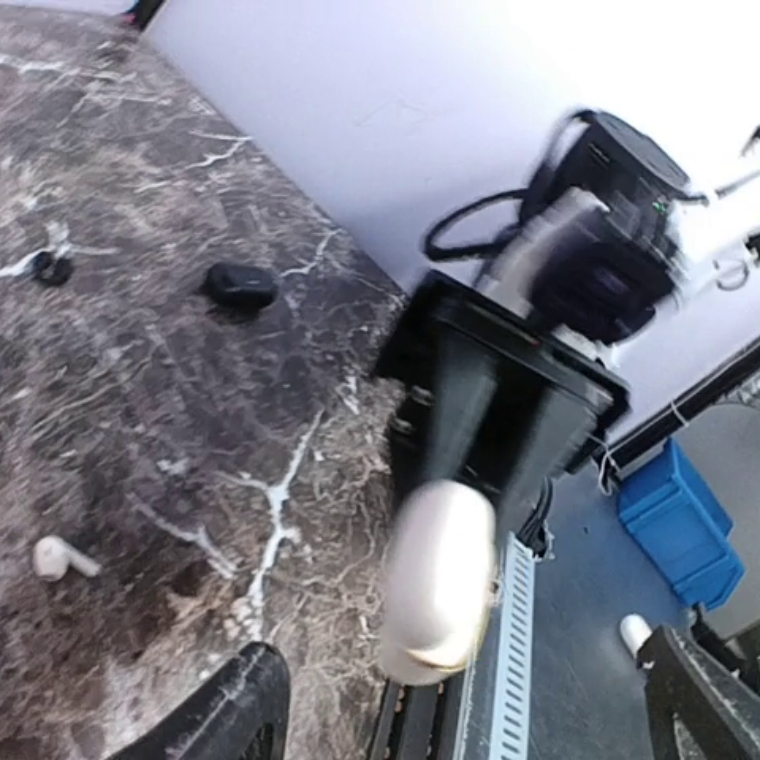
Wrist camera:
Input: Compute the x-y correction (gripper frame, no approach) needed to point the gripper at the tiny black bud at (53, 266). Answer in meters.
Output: The in-plane displacement from the gripper axis to the tiny black bud at (53, 266) amounts to 0.25 meters to the left and 0.04 meters up.
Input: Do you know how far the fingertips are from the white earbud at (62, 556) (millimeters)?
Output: I'd put it at 193 millimeters.
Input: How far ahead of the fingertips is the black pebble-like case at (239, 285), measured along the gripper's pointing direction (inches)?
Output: The black pebble-like case at (239, 285): 12 inches.
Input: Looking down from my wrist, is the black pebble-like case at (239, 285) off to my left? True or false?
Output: True.
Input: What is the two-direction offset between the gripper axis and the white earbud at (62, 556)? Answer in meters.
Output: In the gripper's own frame, pointing the fingers straight at the white earbud at (62, 556) calls for a shift of 0.17 meters to the left and 0.05 meters down.
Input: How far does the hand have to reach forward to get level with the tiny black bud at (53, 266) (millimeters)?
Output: The tiny black bud at (53, 266) is 205 millimeters ahead.
